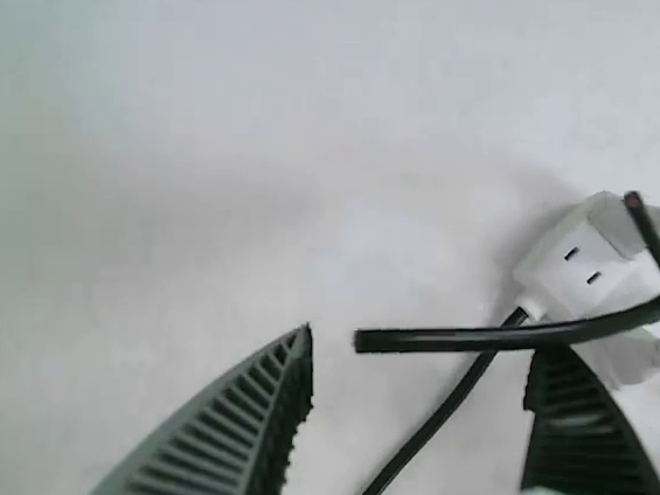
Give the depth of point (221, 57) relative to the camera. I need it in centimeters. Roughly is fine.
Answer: 23
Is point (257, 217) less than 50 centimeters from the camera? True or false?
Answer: True.
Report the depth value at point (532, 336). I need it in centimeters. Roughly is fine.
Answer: 11
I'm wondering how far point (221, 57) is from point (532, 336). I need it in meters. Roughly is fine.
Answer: 0.18
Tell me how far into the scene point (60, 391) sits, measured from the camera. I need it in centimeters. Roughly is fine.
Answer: 20
